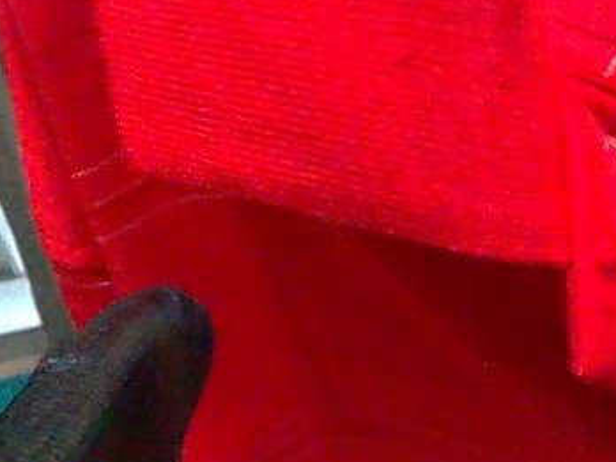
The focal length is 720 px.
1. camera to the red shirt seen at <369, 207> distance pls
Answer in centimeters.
Estimated at 9.5 centimeters.
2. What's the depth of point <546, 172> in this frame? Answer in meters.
Its depth is about 0.090 meters.
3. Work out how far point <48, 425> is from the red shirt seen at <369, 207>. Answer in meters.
I'd say 0.047 meters.
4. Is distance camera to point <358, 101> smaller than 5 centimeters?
nope
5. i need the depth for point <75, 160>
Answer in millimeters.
Approximately 136 millimeters.
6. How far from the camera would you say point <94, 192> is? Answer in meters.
0.139 meters.
